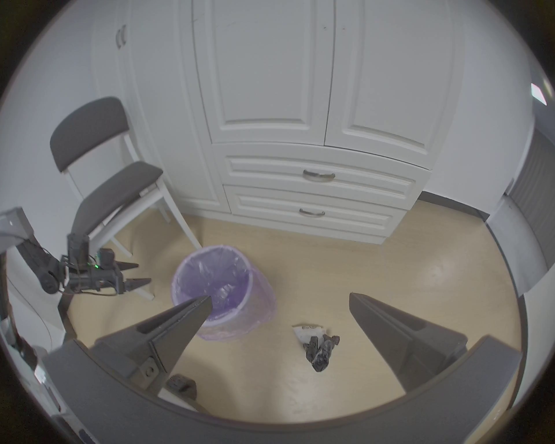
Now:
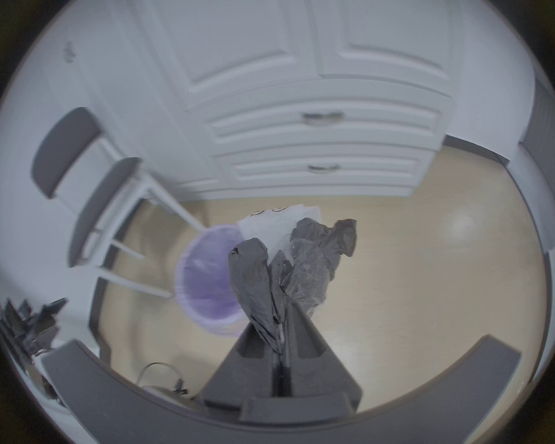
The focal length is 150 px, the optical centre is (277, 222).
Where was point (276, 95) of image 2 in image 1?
[286, 151]
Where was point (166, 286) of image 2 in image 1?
[149, 289]
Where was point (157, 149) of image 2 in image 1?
[174, 162]
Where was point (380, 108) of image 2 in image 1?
[364, 175]
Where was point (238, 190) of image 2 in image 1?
[235, 216]
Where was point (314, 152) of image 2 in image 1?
[306, 199]
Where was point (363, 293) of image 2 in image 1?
[330, 321]
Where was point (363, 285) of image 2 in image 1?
[331, 315]
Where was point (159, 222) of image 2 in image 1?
[153, 225]
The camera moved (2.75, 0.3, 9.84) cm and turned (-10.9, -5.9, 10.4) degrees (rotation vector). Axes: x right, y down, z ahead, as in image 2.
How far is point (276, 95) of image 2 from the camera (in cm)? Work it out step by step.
In image 1: (286, 151)
Lens distortion: too large to triangulate
Depth ≈ 31.0 cm
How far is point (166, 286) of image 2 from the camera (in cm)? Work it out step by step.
In image 1: (149, 289)
Lens distortion: too large to triangulate
Depth ≈ 57.0 cm
